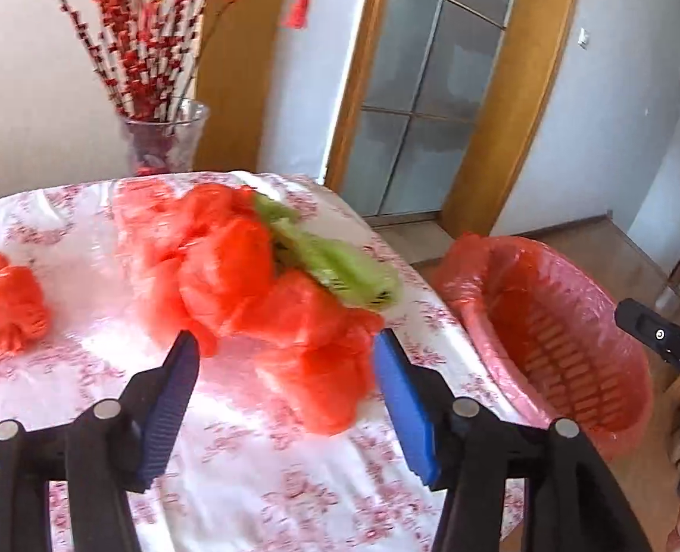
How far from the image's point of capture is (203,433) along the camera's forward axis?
0.175 meters

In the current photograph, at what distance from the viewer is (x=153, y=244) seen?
169 mm

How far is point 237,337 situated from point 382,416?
4.16 inches

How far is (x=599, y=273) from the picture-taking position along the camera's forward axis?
210.1 centimetres

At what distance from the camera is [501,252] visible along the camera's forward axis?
398mm

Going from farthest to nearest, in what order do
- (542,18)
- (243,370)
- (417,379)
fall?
1. (542,18)
2. (243,370)
3. (417,379)

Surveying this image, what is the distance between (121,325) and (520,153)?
5.295ft

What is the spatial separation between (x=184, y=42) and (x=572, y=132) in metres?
1.962

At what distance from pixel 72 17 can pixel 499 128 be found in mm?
1616

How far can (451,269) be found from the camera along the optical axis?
13.52 inches

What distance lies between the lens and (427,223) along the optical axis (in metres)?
1.850

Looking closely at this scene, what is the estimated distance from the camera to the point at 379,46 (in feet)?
3.546

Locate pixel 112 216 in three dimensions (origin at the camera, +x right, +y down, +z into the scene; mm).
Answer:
(-196, -49, 270)

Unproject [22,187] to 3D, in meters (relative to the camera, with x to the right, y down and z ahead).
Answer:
(-0.664, -0.179, 0.541)

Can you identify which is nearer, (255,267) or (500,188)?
(255,267)

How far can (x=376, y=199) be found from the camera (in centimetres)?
159.2

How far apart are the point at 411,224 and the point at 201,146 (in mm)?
1277

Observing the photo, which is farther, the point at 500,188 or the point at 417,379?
the point at 500,188

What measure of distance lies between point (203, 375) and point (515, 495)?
0.217m

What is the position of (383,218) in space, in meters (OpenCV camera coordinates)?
(0.206, -0.264, 1.685)

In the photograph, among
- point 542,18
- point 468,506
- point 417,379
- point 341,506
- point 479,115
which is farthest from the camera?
point 479,115

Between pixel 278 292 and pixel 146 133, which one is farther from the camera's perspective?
pixel 146 133

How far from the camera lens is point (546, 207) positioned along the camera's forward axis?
1961 mm
